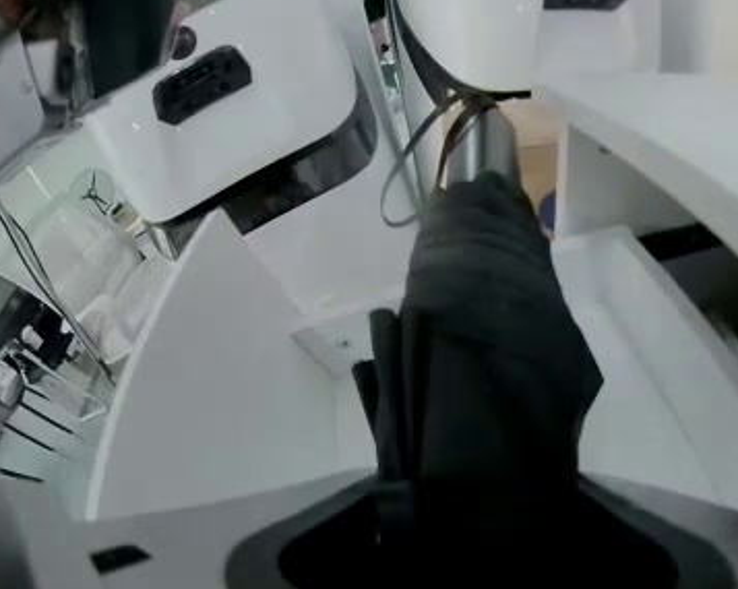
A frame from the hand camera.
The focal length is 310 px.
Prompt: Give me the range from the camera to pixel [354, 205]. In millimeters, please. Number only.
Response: 662

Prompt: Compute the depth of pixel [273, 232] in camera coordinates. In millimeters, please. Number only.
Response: 643

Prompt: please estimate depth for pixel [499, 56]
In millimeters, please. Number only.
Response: 425

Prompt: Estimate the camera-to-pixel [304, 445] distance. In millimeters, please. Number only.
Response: 246

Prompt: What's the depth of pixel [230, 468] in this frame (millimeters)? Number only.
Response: 176

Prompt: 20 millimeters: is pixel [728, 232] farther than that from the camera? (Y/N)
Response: Y.

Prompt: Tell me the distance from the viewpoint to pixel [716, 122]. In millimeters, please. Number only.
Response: 77

